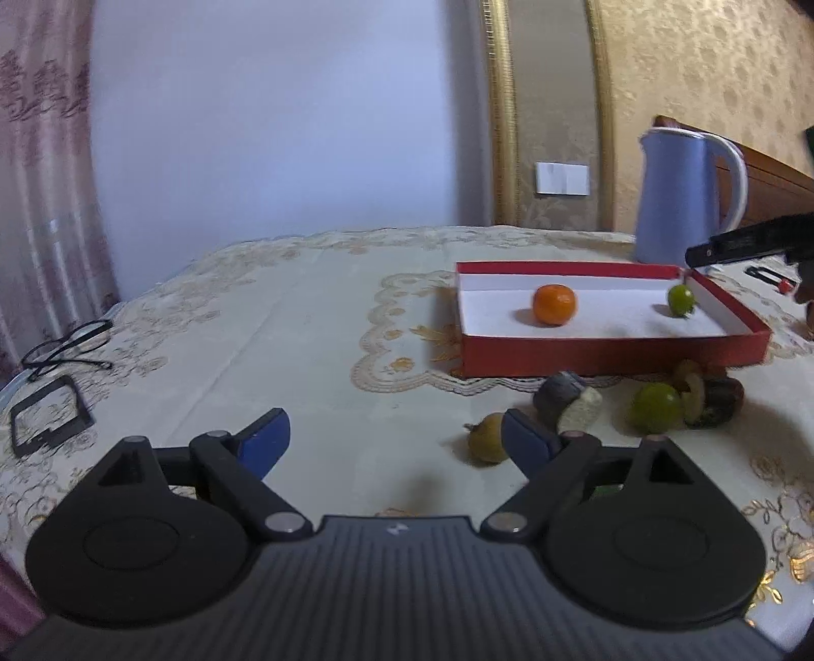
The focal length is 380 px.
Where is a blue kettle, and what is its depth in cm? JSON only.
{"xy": [685, 196], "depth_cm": 42.9}
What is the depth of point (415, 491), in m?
0.18
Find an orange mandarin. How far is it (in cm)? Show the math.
Pixel: (555, 304)
Edge pixels: (554, 283), (554, 327)
Apparent span = 327 - 283 = 44 px
Real span: about 4.1 cm
Depth = focal length * real span / apparent span = 380 * 4.1 / 44 = 35.4 cm
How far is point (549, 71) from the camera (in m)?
0.83
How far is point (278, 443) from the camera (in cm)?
12.3
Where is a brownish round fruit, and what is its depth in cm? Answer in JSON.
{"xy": [487, 445], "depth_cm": 18.7}
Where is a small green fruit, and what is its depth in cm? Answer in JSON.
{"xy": [680, 300], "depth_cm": 32.8}
